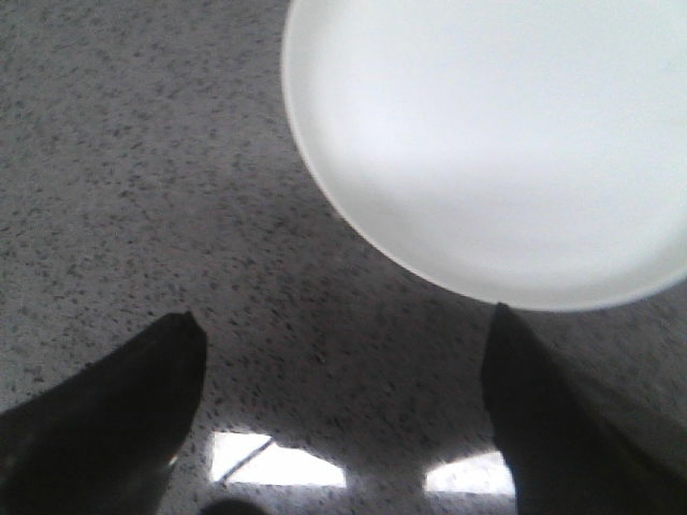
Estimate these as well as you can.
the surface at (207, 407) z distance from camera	20.2 centimetres.
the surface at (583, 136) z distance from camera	21.5 centimetres.
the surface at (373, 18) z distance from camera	23.4 centimetres.
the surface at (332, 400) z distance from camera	19.9 centimetres.
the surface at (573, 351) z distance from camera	19.6 centimetres.
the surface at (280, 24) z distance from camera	24.2 centimetres.
